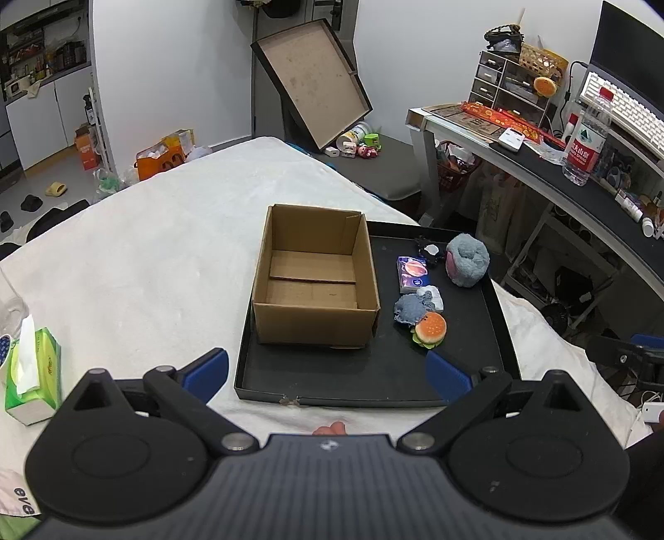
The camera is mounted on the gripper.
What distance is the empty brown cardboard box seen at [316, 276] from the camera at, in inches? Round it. 20 in
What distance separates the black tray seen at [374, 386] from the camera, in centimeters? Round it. 40 cm
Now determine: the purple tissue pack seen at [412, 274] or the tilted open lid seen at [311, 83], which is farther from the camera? the tilted open lid
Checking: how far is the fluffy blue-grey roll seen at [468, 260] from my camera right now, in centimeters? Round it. 51 cm
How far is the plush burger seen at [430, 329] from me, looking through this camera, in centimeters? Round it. 43 cm
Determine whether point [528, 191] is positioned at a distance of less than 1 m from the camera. yep
